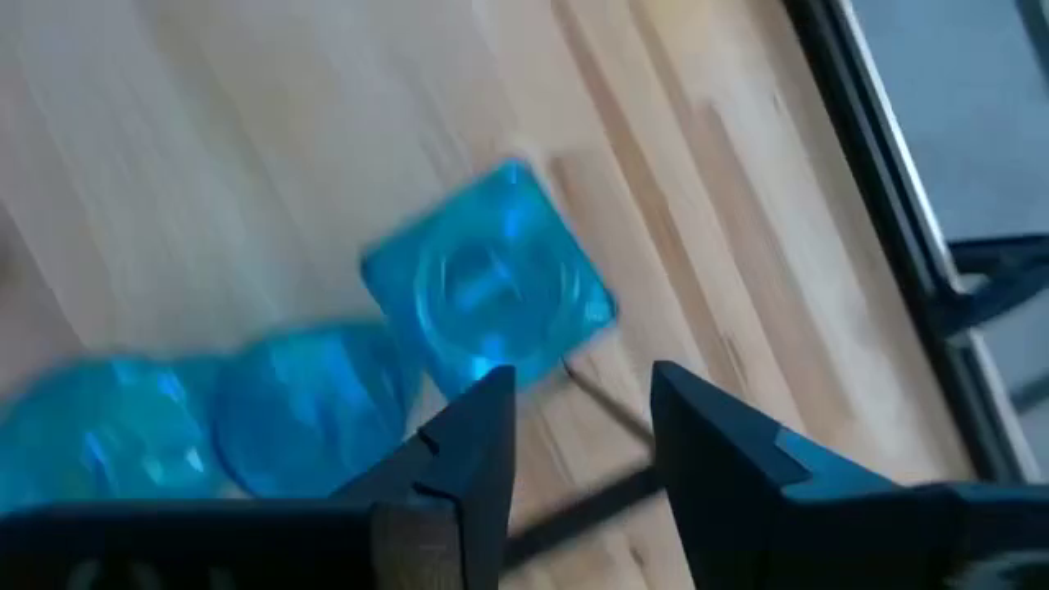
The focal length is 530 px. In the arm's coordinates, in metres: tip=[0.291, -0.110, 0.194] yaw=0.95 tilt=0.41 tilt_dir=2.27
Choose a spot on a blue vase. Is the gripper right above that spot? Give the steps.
Blue vase: at (318, 387)
Where the gripper would land: (547, 360)
Error right in the picture: about -0.074 m
Error up in the picture: about -0.010 m
Picture right, in the arm's axes = (cos(yaw), sin(yaw)) = (cos(0.95), sin(0.95)) = (0.582, 0.813)
Picture up, in the arm's axes = (-sin(yaw), cos(yaw)) = (-0.813, 0.582)
Move = error right * picture right + error up * picture up = -0.074 * (0.582, 0.813) + (-0.010) * (-0.813, 0.582) = (-0.035, -0.066) m
Target = tip + move = (0.291, -0.110) + (-0.035, -0.066) = (0.256, -0.176) m
Distance to move = sqrt((-0.035)^2 + (-0.066)^2) = 0.075 m
Lined up (within 0.02 m)? 0.075 >= 0.02, so no
